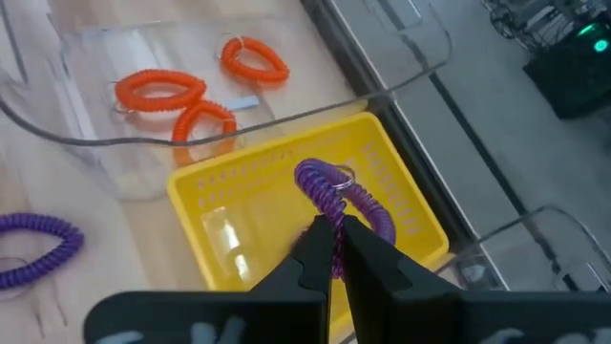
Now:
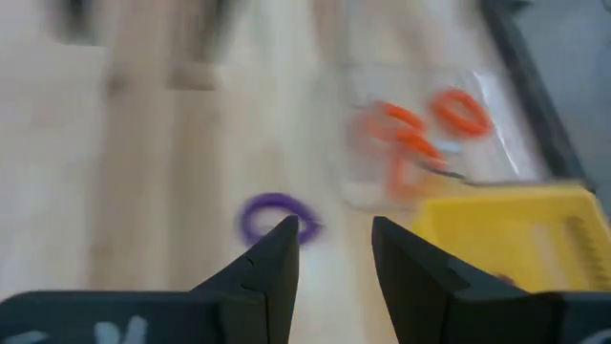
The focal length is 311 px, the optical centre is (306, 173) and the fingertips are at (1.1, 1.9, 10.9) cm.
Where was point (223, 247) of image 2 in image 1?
out of view
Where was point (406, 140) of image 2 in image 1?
[186, 105]
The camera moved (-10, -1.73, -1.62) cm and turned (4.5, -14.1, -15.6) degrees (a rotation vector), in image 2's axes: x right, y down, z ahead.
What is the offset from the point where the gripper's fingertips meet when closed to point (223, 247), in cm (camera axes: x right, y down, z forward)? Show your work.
Same point in image 1: out of view, so can't triangulate
Depth by eye ≈ 20.2 cm
Right of the camera = (x - centre x) * depth / focal length = (223 - 306) * 20.2 / 311 = -5.4 cm
Down from the camera = (y - centre y) * depth / focal length = (247 - 173) * 20.2 / 311 = 4.8 cm
From the fingertips = (right, down, depth) - fingertips = (-5.4, 4.8, 20.2) - (1.1, 1.9, 10.9) = (-6.5, 2.9, 9.3) cm
Between the fingers? no
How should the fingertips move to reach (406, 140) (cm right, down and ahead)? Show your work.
Same point in image 1: (186, 105)
Lens distortion: small
With the camera's turn undone = (186, 105) rotated by (-4.5, 14.1, 15.6) degrees = (286, 115)
Disparity in x = 286 - 406 = -120 px
Pixels from centre = 286 - 306 = -20 px
Depth = (focal length * move right - pixels from centre * move ahead) / disparity = (311 * (-10) - (-20) * (-1.62)) / (-120) = (-3110 - 32.4) / (-120) = -3142.4 / (-120) = 26.2 cm
Right of the camera = (x - centre x) * depth / focal length = (406 - 306) * 26.2 / 311 = 8.4 cm
Down from the camera = (y - centre y) * depth / focal length = (140 - 173) * 26.2 / 311 = -2.8 cm
From the fingertips = (right, down, depth) - fingertips = (8.4, -2.8, 26.2) - (1.1, 1.9, 10.9) = (7.3, -4.7, 15.3) cm
Between the fingers? no
